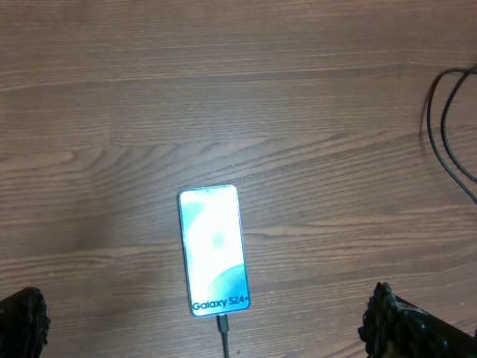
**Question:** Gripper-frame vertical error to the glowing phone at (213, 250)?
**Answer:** down: 18.5 cm

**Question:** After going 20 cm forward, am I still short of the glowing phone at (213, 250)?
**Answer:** yes

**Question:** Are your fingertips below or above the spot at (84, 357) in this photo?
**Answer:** above

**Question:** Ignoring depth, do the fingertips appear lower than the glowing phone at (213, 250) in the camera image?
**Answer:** yes

